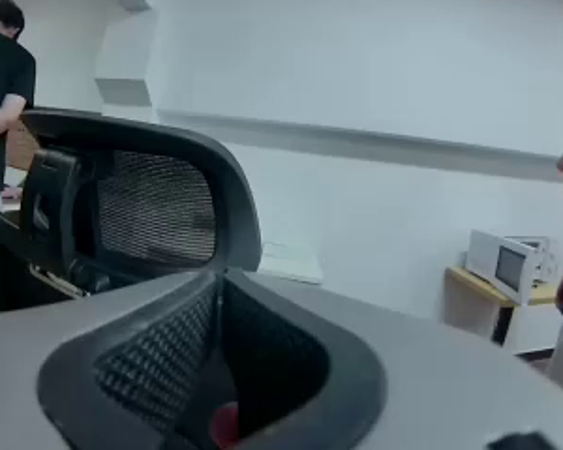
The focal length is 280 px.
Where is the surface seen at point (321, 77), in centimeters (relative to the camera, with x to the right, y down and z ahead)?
(27.1, -86.6, 156.1)

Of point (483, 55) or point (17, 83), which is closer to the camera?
point (17, 83)

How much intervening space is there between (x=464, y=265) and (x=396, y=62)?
1.376 m

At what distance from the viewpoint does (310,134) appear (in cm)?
177.7

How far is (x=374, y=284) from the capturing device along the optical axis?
1.877 metres

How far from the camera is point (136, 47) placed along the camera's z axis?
1378 millimetres

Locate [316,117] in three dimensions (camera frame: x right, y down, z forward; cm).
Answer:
(22.0, -62.1, 159.7)

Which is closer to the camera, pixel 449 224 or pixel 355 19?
pixel 355 19

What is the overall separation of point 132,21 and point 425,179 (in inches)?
86.77

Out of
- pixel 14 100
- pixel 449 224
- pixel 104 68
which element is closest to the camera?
pixel 14 100

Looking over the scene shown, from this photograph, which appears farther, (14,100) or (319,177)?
(319,177)

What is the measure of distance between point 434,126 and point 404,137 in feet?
0.670

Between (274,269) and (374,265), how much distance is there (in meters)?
0.748

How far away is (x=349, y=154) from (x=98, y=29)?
7.167 feet

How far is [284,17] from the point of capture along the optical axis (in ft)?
4.938

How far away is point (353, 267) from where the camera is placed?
1.866 meters

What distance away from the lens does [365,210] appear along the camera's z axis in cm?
182.0

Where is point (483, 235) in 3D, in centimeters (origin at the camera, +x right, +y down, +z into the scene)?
(116.3, 11.9, 157.0)

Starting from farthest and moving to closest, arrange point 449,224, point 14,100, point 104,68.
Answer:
1. point 449,224
2. point 104,68
3. point 14,100

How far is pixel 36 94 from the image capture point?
1647mm

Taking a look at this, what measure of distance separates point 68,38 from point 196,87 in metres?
1.389

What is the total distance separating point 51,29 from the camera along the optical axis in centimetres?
157.3

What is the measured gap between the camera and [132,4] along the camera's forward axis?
1.285 m
